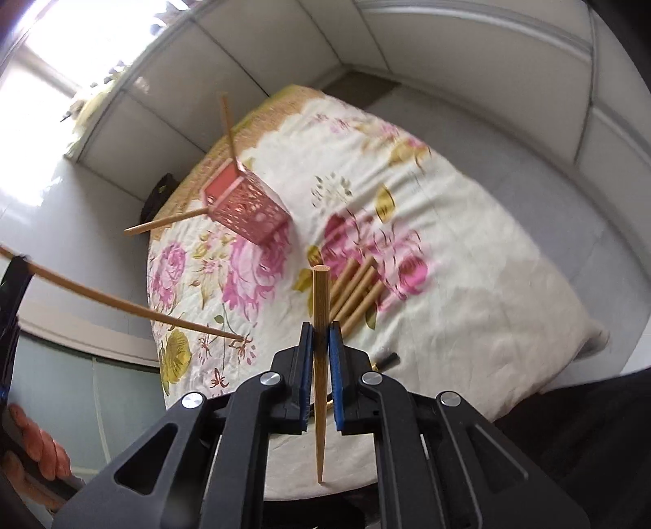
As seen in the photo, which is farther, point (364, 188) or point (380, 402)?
point (364, 188)

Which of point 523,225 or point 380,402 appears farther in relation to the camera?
point 523,225

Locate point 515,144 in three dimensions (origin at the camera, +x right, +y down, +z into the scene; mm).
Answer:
(560, -359, 492)

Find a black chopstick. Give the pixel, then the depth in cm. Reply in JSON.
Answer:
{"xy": [387, 360], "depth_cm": 21.5}

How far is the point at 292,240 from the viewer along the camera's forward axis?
0.333m

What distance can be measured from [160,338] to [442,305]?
50.9cm

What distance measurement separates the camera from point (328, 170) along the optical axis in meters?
0.348

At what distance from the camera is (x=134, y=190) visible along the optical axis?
0.944 metres

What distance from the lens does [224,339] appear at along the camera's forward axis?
0.333 meters

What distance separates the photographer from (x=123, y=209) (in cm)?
85.1

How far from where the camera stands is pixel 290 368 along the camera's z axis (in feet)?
0.294

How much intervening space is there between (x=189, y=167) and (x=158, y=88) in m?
0.443

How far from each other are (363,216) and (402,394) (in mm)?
240

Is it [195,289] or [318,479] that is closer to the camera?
[318,479]

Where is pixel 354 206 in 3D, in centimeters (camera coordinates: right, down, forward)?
(4.1, -7.6, 29.6)

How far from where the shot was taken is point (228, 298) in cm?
35.9

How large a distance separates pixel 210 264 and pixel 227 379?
206 millimetres

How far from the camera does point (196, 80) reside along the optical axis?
29.08 inches
